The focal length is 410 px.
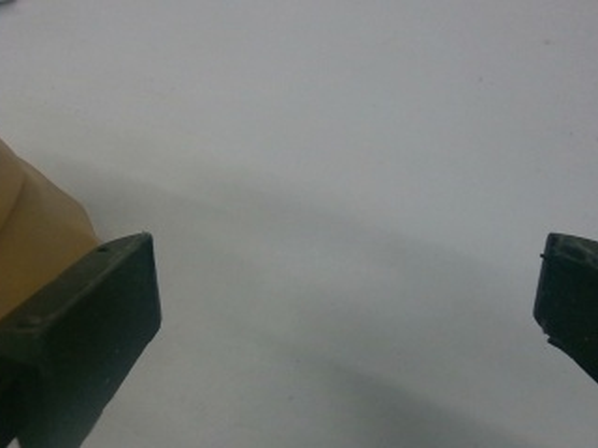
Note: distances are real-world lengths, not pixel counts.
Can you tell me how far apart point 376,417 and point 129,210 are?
0.132 meters

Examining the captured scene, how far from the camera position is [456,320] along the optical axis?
14.9 centimetres

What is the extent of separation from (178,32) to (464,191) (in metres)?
0.188

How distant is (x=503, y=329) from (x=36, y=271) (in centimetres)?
15.9

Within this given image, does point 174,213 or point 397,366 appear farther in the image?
point 174,213

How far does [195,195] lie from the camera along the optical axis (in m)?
0.183

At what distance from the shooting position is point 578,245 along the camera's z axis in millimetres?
78

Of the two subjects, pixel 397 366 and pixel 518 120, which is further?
pixel 518 120

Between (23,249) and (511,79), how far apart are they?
0.745 feet

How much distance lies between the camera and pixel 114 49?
0.239 metres

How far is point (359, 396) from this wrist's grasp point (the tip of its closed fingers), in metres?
0.059

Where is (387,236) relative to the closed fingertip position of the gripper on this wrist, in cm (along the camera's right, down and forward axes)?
(2.6, -0.1, 5.6)

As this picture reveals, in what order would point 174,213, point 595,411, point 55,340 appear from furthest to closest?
point 174,213
point 595,411
point 55,340

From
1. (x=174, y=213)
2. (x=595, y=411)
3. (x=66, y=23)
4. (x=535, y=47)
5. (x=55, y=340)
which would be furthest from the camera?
(x=66, y=23)

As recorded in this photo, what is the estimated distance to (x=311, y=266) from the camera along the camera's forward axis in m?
0.163

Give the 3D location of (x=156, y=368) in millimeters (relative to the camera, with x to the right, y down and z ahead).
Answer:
(-51, 52, 146)

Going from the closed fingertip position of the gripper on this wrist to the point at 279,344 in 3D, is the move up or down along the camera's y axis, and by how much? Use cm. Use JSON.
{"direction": "down", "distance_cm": 3.8}

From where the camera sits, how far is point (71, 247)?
14.3 centimetres

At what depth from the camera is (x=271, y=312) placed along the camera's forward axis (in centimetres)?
15.4

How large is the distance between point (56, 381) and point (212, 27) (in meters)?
0.231

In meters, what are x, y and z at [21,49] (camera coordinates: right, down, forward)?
(-0.165, -0.104, 0.244)

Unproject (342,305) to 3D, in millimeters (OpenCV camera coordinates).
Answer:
(17, 31, 154)

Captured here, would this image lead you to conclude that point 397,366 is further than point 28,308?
Yes

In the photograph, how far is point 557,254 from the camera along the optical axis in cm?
7.9

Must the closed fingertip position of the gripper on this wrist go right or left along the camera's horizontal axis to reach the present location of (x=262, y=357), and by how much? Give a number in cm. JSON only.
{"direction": "left", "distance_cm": 2.4}

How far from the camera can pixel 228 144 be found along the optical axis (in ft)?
0.646

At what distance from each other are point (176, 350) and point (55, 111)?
0.494 ft
